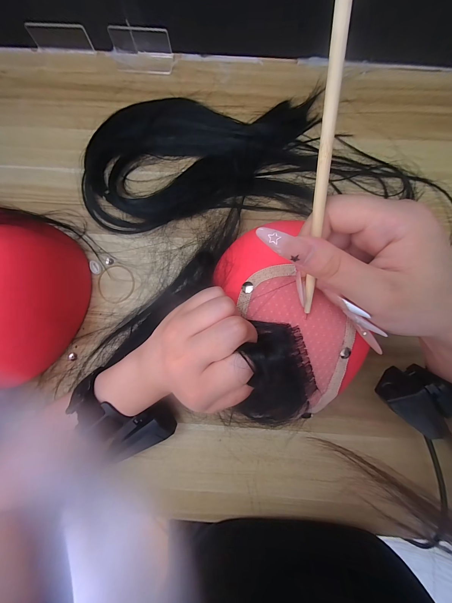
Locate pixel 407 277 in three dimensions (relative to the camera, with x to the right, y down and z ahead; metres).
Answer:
(0.092, -0.012, 0.120)

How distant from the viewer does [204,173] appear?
316mm

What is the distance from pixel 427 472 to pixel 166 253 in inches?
14.80

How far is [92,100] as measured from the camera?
334 millimetres

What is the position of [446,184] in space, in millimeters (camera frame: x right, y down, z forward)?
(287, -152, 309)

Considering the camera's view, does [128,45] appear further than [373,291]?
Yes

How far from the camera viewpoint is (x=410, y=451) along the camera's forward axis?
256 mm

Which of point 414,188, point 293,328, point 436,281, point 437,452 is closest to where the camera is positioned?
point 436,281

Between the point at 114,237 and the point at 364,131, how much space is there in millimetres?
362

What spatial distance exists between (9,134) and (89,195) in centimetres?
15.6

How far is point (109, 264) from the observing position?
0.30m

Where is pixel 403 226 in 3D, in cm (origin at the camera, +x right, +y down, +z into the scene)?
(8.7, -3.7, 11.7)

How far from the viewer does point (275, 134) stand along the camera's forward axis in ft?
1.05

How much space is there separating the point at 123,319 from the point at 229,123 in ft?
0.97

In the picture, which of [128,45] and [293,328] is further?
[128,45]

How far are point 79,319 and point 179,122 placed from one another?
292 millimetres

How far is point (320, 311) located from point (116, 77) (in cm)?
42.9

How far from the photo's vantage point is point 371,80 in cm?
32.9

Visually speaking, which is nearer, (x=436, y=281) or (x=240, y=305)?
(x=436, y=281)

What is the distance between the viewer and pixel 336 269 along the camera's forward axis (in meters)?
0.13

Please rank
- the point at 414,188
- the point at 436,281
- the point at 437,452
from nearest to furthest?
the point at 436,281 → the point at 437,452 → the point at 414,188

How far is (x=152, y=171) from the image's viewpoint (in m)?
0.32

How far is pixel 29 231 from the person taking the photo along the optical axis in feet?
0.74
